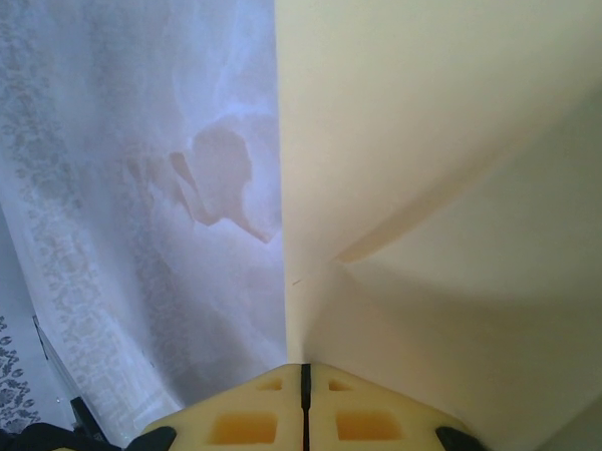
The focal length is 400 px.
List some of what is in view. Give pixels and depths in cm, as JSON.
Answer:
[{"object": "paper", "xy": [436, 141], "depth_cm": 5.6}]

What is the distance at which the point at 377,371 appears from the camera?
77mm

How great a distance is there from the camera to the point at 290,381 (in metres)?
0.079

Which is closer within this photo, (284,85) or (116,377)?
(284,85)

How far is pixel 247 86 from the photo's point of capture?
0.083m

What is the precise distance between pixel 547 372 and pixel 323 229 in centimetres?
4.3

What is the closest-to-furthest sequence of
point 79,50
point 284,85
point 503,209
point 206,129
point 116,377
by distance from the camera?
point 503,209 → point 284,85 → point 206,129 → point 79,50 → point 116,377

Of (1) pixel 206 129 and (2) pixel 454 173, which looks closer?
(2) pixel 454 173

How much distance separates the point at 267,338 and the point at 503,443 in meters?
0.061

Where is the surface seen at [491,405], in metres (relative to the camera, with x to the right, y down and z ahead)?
(0.030, 0.028, 0.060)

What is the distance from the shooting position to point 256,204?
0.092m

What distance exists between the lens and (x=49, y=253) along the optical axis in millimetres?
327

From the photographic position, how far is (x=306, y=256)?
0.273ft

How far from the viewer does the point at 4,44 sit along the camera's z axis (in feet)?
0.785

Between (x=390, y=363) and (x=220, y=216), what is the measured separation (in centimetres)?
5.8

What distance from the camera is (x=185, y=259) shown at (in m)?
0.130

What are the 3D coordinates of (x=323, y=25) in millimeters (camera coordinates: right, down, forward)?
(4, -33, 65)

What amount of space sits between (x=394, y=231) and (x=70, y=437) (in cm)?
13.8
